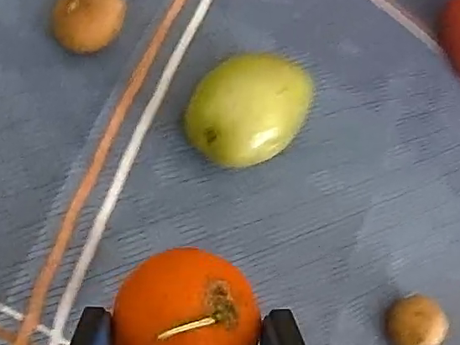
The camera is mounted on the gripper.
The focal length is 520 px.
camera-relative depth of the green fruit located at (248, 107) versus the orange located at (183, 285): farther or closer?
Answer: farther
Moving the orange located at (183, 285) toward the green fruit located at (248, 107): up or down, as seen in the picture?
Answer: up
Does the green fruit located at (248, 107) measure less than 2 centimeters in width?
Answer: no
